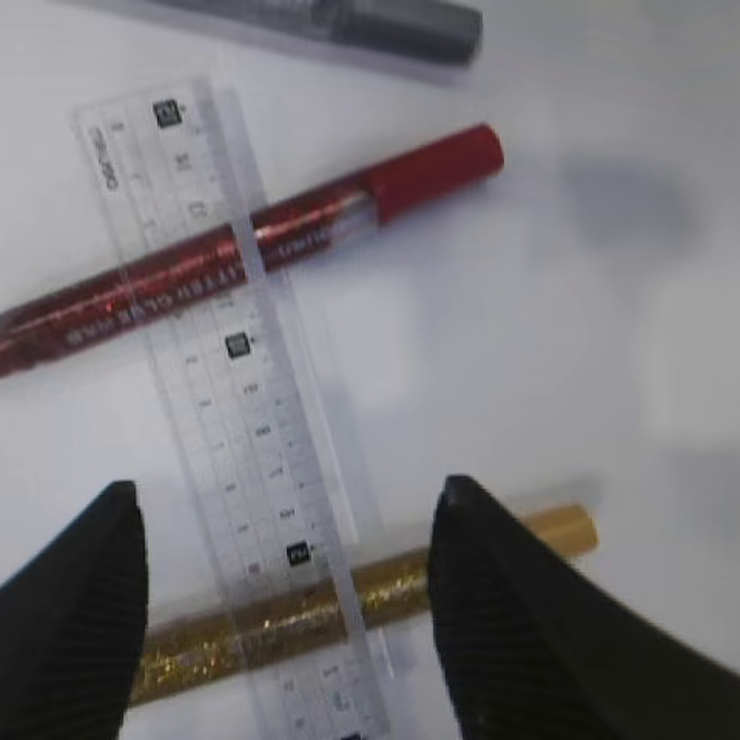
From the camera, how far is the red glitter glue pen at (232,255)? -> ~167mm
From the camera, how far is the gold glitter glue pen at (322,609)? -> ~186mm
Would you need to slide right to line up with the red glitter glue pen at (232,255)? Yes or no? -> no
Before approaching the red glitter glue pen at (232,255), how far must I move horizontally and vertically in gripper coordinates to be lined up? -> left by 11mm / up by 21mm
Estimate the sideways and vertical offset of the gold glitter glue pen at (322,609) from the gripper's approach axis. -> right by 9mm / down by 64mm
